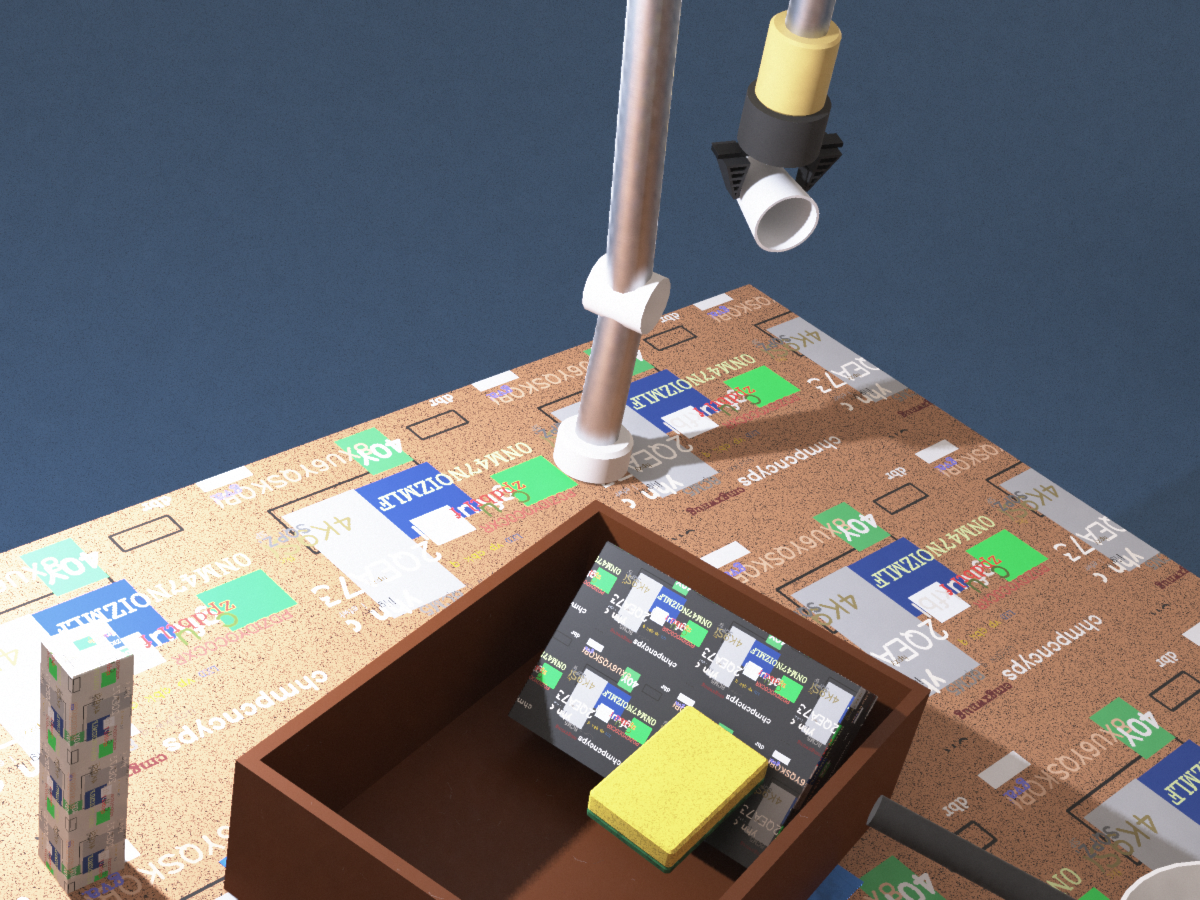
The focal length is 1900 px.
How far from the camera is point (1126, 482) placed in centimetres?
325.8

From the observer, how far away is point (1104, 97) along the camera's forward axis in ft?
15.319

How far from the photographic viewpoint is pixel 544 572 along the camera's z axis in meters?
1.439

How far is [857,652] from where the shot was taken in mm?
1388

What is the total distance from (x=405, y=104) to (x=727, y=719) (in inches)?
111.04

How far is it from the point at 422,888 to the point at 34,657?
0.427 metres

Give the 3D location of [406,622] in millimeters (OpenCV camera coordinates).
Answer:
(-154, 137, 1510)

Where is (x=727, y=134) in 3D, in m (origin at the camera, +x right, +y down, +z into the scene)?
(0.276, -0.683, 4.111)

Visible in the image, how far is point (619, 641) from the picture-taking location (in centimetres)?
136.5

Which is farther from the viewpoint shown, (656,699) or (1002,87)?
(1002,87)

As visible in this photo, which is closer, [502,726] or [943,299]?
[502,726]

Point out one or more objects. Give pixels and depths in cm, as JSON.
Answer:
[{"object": "sponge", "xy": [677, 788], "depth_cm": 126.4}, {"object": "cup", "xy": [776, 207], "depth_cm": 188.6}]

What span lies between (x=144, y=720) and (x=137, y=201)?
2.221 metres

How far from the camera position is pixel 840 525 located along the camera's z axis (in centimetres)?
172.3

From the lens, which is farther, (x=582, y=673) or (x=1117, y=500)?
(x=1117, y=500)

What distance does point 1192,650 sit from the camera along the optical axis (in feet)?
5.458

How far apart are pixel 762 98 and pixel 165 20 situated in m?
2.617

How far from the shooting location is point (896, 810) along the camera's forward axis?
1.228m
